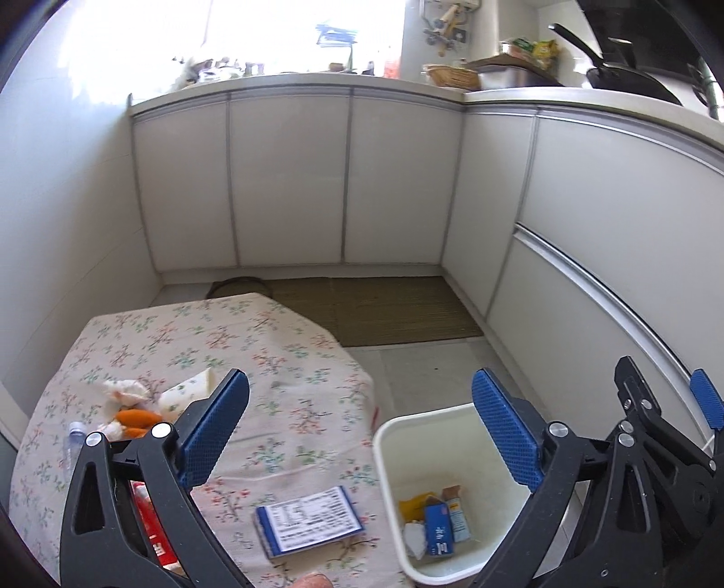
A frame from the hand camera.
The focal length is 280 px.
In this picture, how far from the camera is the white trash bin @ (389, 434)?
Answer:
The camera is 12.5 inches from the white trash bin @ (389, 434).
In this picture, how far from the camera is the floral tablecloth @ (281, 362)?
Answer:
The camera is 15.6 inches from the floral tablecloth @ (281, 362).
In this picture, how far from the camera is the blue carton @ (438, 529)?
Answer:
The camera is 13.0 inches from the blue carton @ (438, 529).
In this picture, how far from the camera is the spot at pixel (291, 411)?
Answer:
The camera is 12.8 inches from the spot at pixel (291, 411).
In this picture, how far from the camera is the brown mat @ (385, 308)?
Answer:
The camera is 38.1 inches from the brown mat @ (385, 308).
